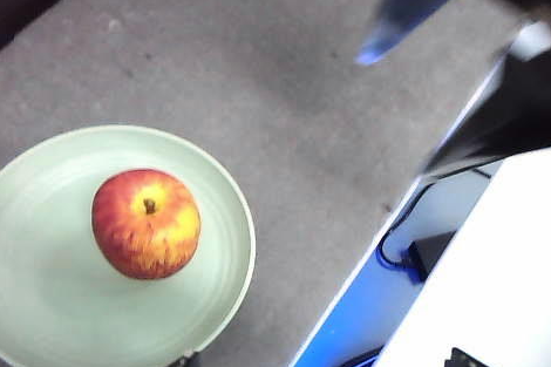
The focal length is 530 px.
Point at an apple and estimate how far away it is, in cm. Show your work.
Location: (144, 211)
Edges: (145, 169), (145, 278)
Size in pixels = 278 − 169 = 109 px
Actual size ≈ 7.3 cm
Distance from the camera = focal length × actual size ÷ size in pixels = 530 × 7.3 ÷ 109 = 35.5 cm
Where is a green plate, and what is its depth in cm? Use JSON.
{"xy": [46, 300], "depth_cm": 37.9}
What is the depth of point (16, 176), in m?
0.390
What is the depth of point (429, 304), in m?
0.417
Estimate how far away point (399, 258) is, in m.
1.253
